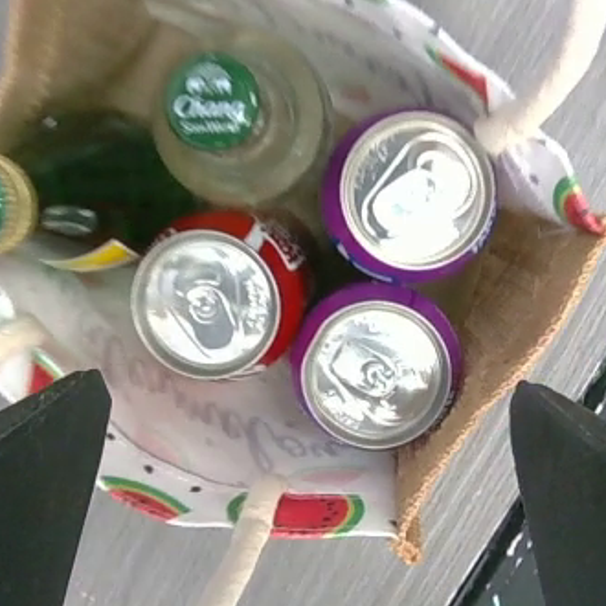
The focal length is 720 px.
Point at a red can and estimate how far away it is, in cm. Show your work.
Position in the image: (226, 278)
Edges: (133, 294), (309, 294)
Span in pixels = 309 - 133 = 176 px
Physical span ~ 6.4 cm
Distance = focal length * physical span / span in pixels = 720 * 6.4 / 176 = 26.2 cm
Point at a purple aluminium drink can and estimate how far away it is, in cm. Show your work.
Position in the image: (377, 359)
Edges: (303, 329), (451, 403)
Span in pixels = sqrt((451 - 303)**2 + (403 - 329)**2) = 165 px
Physical span ~ 5.8 cm
Distance = focal length * physical span / span in pixels = 720 * 5.8 / 165 = 25.3 cm
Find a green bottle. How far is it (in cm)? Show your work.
Position in the image: (79, 195)
Edges: (25, 130), (79, 271)
Span in pixels = sqrt((79 - 25)**2 + (271 - 130)**2) = 151 px
Physical span ~ 5.0 cm
Distance = focal length * physical span / span in pixels = 720 * 5.0 / 151 = 23.8 cm
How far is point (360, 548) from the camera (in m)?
0.398
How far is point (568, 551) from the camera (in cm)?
11.5
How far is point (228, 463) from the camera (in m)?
0.262
